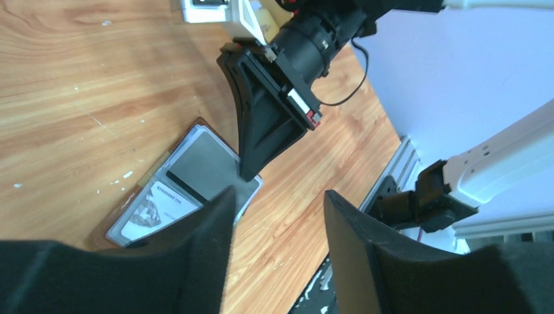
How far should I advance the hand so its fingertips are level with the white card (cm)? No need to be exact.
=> 4 centimeters or so.
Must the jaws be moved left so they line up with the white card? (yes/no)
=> Yes.
